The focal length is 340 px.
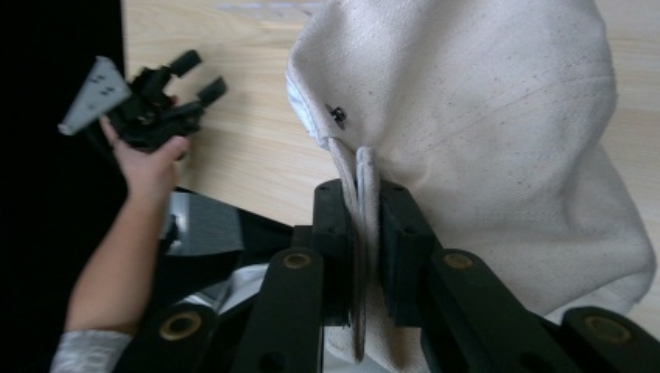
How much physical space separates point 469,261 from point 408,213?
0.018 metres

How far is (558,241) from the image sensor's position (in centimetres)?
13.0

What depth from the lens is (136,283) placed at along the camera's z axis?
1.482 feet

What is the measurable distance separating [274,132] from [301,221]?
0.117 m

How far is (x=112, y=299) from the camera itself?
0.441m

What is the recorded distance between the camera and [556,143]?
123 mm

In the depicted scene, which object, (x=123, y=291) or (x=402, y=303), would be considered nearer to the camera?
(x=402, y=303)

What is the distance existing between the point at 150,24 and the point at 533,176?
1.859 ft

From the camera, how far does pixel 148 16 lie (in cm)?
50.4

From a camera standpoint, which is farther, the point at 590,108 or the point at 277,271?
the point at 590,108

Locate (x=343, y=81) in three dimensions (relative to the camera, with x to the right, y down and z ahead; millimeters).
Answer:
(6, -44, 141)

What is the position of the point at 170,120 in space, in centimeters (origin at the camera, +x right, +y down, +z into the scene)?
(-18.4, -7.6, 39.1)

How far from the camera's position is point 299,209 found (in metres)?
0.427

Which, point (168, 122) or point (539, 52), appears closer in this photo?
point (539, 52)

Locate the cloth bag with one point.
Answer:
(497, 117)

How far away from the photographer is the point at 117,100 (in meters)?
0.347

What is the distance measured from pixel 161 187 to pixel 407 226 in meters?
0.410

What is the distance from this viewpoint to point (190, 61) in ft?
1.413
